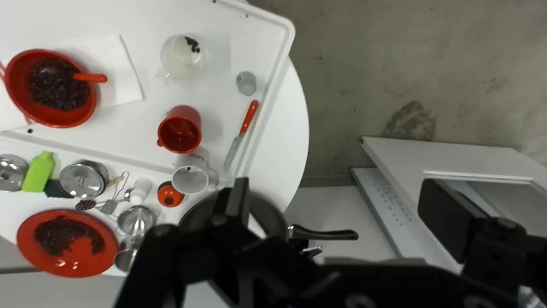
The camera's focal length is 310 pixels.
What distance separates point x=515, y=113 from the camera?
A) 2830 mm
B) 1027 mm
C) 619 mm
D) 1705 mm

D

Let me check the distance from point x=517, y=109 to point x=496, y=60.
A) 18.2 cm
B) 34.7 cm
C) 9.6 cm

B

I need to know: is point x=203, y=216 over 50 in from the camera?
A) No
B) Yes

A

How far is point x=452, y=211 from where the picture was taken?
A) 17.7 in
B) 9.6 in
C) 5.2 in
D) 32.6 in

C

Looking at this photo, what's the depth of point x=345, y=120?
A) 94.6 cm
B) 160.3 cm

B

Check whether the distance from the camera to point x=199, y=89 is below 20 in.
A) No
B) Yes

A

